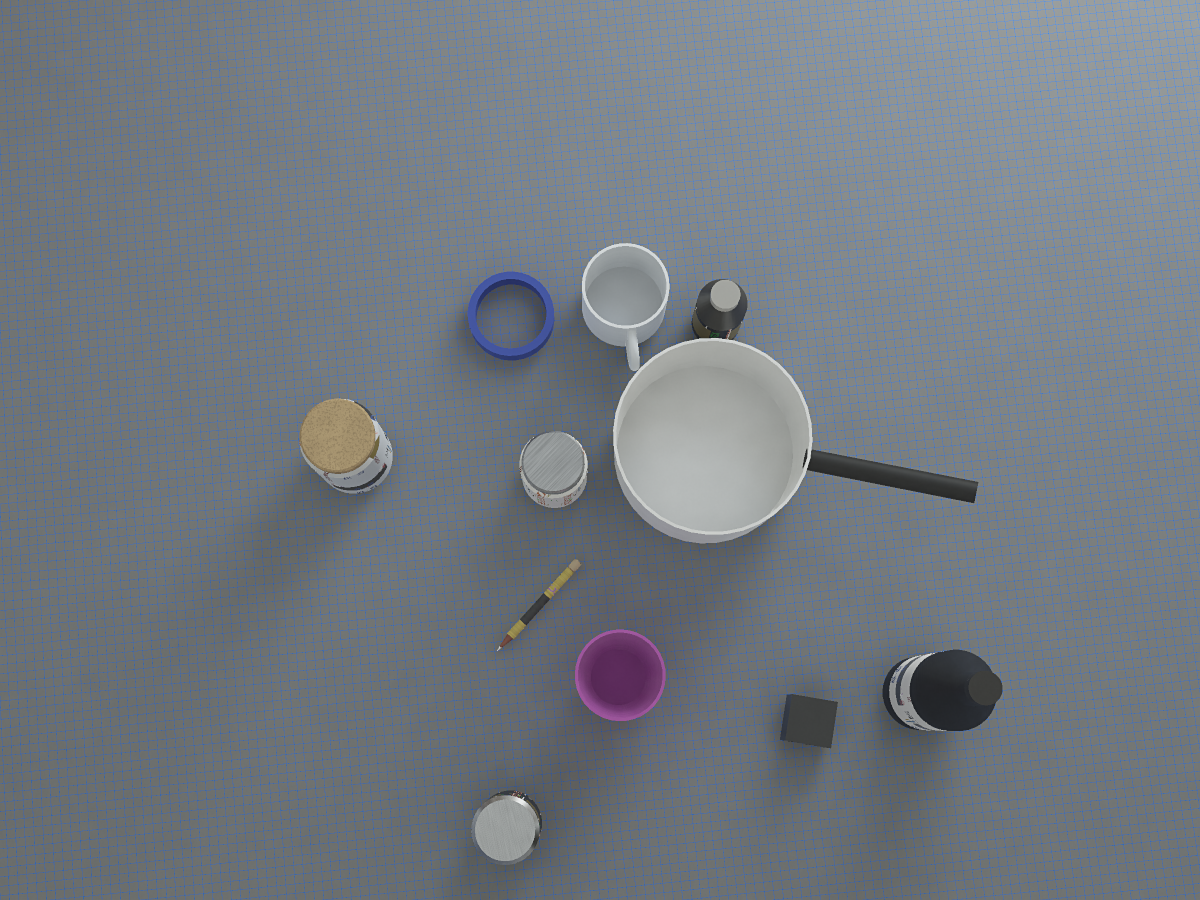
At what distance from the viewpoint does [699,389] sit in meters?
1.847

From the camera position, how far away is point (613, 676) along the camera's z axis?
5.901ft

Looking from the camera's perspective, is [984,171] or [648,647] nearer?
[648,647]

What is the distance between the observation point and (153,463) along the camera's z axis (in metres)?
1.832

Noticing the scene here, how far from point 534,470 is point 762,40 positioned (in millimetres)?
566

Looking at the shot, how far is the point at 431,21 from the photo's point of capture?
191.2cm

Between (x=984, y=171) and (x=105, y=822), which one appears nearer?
(x=105, y=822)

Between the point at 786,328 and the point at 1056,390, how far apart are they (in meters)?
0.298

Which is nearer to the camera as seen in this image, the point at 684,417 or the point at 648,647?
the point at 648,647

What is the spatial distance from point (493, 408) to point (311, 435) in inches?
9.09

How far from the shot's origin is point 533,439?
1.733m

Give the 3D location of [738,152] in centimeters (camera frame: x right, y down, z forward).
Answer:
(15.2, -32.7, 189.2)

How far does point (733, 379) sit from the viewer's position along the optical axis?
1849 mm

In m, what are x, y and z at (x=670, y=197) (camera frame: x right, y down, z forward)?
(0.077, -0.276, 1.883)

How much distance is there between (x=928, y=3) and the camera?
1922 millimetres

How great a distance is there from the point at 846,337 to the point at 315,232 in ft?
1.926

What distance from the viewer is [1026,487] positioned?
183.9cm

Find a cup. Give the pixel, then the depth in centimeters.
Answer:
(620,675), 179.9 centimeters
